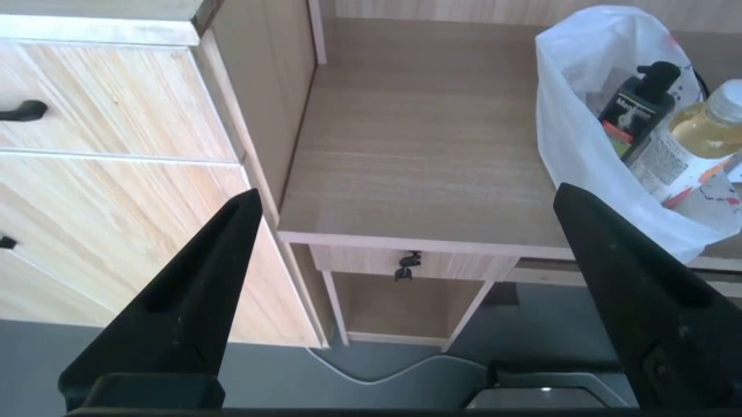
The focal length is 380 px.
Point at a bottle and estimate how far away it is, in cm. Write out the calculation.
Position in the image: (693, 143)
Opposite edges: (676, 113), (720, 171)
Apparent size = √((720 − 676)² + (171 − 113)²) = 73 px
Actual size ≈ 7.2 cm
Depth = focal length × actual size / apparent size = 380 × 7.2 / 73 = 37.5 cm
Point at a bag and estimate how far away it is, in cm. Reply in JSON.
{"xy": [609, 39], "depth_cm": 52.2}
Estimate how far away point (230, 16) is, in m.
0.302
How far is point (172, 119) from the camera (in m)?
0.328
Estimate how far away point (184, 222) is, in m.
0.479
